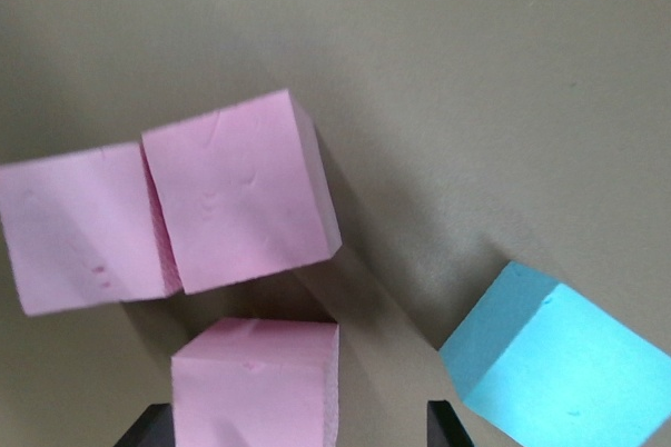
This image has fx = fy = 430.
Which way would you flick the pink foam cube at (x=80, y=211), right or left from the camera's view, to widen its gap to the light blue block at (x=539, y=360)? left
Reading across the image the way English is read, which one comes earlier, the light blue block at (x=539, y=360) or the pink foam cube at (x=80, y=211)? the pink foam cube
